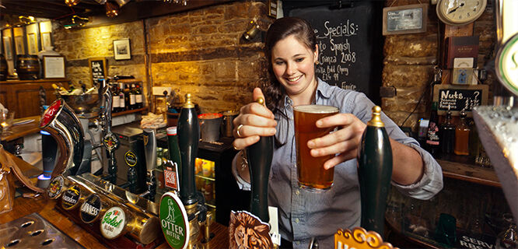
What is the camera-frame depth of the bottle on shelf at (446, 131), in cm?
237.3
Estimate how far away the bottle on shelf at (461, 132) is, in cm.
233.2
